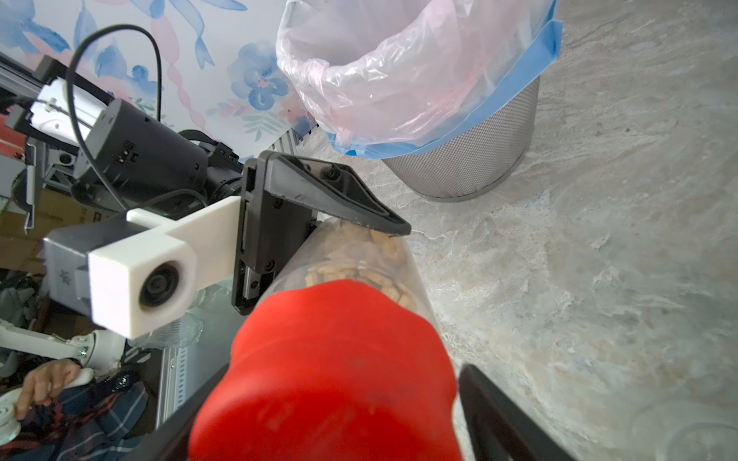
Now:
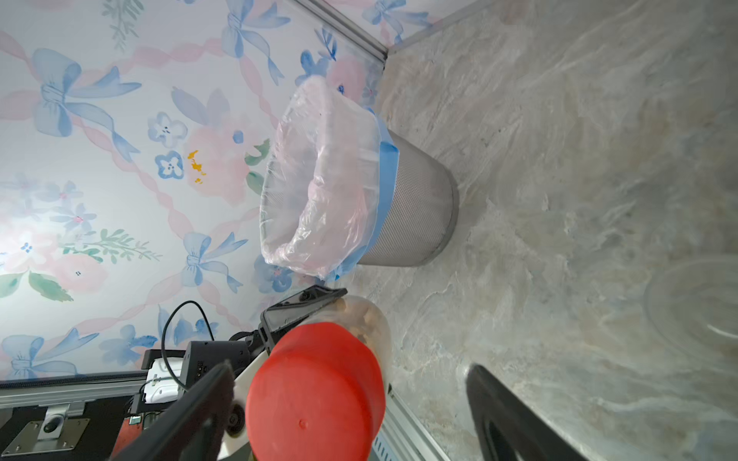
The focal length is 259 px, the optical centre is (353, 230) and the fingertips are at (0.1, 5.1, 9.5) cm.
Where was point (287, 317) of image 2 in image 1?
[304, 194]
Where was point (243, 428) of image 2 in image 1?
[170, 301]
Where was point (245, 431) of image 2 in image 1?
[174, 310]
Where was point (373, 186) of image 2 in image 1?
[490, 81]
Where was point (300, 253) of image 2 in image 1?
[344, 94]
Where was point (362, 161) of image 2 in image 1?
[514, 33]
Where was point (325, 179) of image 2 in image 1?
[472, 13]
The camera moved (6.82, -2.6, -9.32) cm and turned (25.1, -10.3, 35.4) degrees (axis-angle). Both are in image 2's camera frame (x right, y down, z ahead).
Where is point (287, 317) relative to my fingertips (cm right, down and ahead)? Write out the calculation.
In image 1: (304, 194)
Lens distortion: small
With the camera's turn undone = (304, 194) rotated by (-25.1, 10.3, -35.4) degrees = (371, 325)
Parallax in x = 371 - 287 = 84 px
Pixels from centre = 371 - 353 = 18 px
Depth = (focal length * move right - pixels from centre * move ahead) / parallax = (259 * 6.82 - 18 * (-9.32)) / 84 = (1766.38 - (-167.76)) / 84 = 1934.14 / 84 = 23.0 cm
Right of the camera ~ -5.8 cm
Down from the camera ~ 7.2 cm
Offset = (right, down, depth) - fingertips = (-5.8, 7.2, 23.0) - (0.1, 5.1, 9.5) = (-5.9, 2.1, 13.5) cm
Between the fingers? no
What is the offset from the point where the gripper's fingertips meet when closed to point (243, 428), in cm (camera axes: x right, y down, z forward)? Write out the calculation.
In image 1: (170, 301)
Lens distortion: small
With the camera's turn undone = (170, 301) rotated by (-25.1, 10.3, -35.4) degrees = (309, 544)
Parallax in y = 544 - 428 = 116 px
Pixels from centre = 544 - 230 = 314 px
Depth = (focal length * move down - pixels from centre * move ahead) / parallax = (259 * (-2.6) - 314 * (-9.32)) / 116 = (-673.4 - (-2926.48)) / 116 = 2253.08 / 116 = 19.4 cm
Right of the camera ~ -8.2 cm
Down from the camera ~ 13.8 cm
Offset = (right, down, depth) - fingertips = (-8.2, 13.8, 19.4) - (0.1, 5.1, 9.5) = (-8.3, 8.7, 9.9) cm
Between the fingers? no
